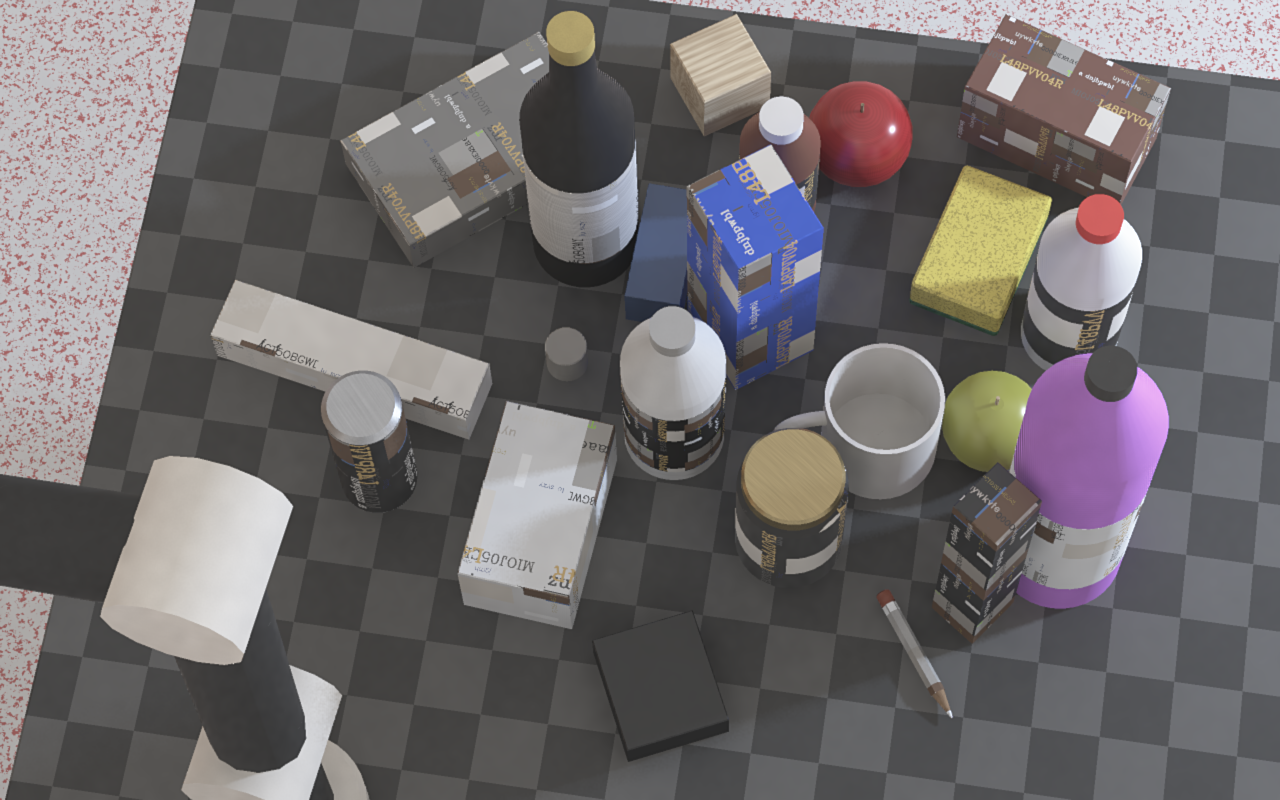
[request] depth of the box @ (660, 686)
A: 2.10 m
B: 1.05 m
C: 1.48 m
D: 2.97 m
[reply] A
[request] depth of the spot at pixel (798, 166)
A: 1.08 m
B: 2.17 m
[reply] B
[request] depth of the spot at pixel (278, 410)
A: 1.30 m
B: 2.21 m
C: 3.75 m
D: 6.38 m
[reply] B
[request] depth of the spot at pixel (388, 224)
A: 1.19 m
B: 4.25 m
C: 2.25 m
[reply] C
[request] depth of the spot at pixel (934, 683)
A: 2.12 m
B: 4.57 m
[reply] A
[request] depth of the spot at pixel (410, 231)
A: 2.22 m
B: 1.40 m
C: 3.51 m
[reply] A
